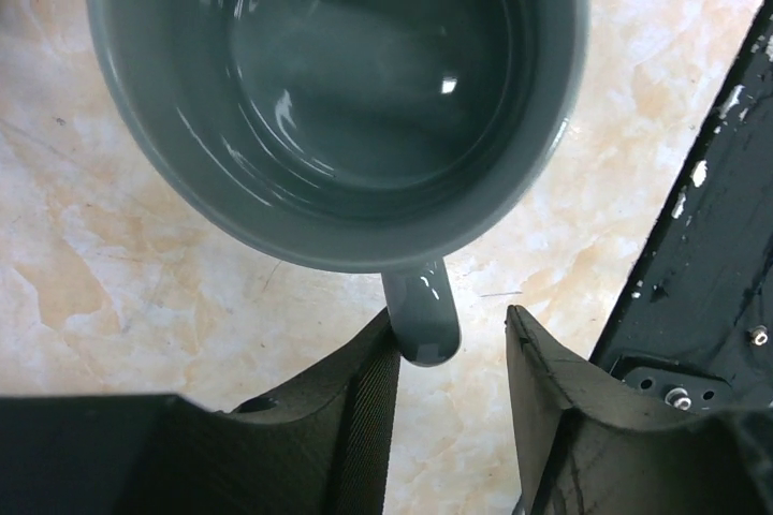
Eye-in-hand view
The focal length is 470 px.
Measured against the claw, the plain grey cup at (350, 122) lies left.
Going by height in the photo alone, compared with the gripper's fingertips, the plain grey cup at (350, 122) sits higher.
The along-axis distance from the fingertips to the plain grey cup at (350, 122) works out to 52 mm.
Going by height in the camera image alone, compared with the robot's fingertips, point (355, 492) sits lower.
